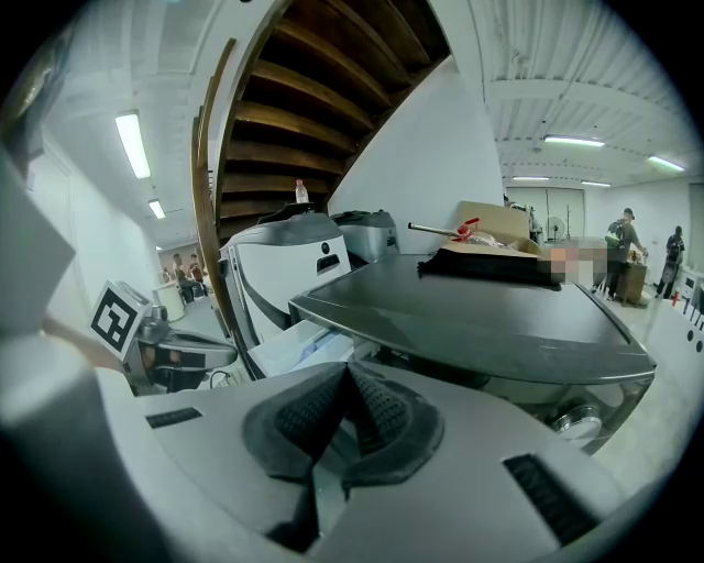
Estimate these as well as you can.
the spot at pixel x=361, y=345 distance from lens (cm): 21.1
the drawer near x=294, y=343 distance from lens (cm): 28.8
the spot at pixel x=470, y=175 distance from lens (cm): 103.3
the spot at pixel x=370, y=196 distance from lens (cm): 157.0
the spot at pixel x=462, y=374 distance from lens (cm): 12.9
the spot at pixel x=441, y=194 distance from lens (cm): 121.5
